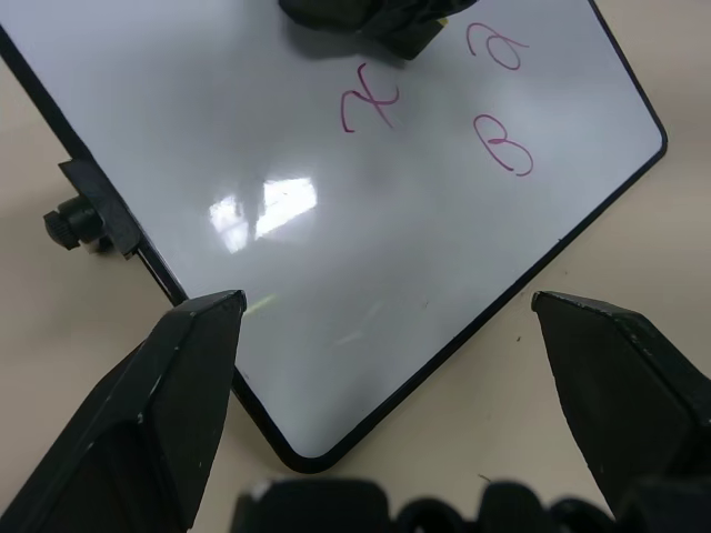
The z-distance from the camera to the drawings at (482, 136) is 0.186 m.
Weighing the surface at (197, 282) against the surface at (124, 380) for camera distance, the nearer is the surface at (124, 380).
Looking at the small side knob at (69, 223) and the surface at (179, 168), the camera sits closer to the small side knob at (69, 223).
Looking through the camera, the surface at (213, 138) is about 0.136 m away.
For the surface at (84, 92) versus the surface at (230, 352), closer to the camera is the surface at (230, 352).
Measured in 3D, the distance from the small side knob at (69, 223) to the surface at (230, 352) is 0.056 m.
